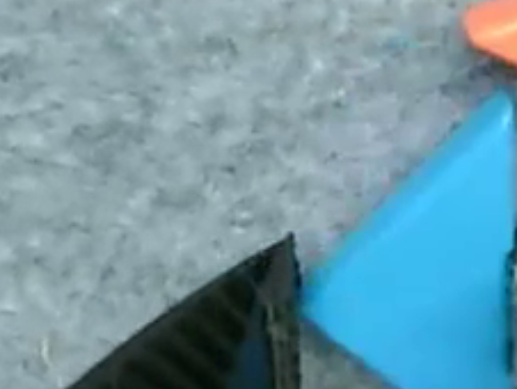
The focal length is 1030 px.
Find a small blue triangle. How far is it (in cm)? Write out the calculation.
Position in the image: (433, 294)
Endpoints: (312, 276), (509, 278)
Size in the image = √((509 − 312)² + (278 − 276)²) = 197 px
True size ≈ 2.3 cm
Distance = focal length × true size / size in the image = 1030 × 2.3 / 197 = 12.0 cm
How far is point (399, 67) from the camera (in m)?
0.114
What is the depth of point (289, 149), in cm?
11.9
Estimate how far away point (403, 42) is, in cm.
11.3
